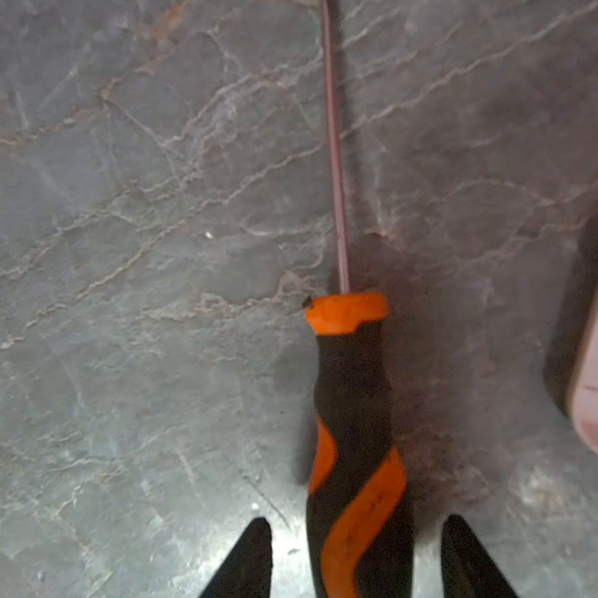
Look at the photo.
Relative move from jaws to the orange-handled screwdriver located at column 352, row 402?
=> 0.1 in right, 1.2 in up and 0.4 in forward in the hand's frame.
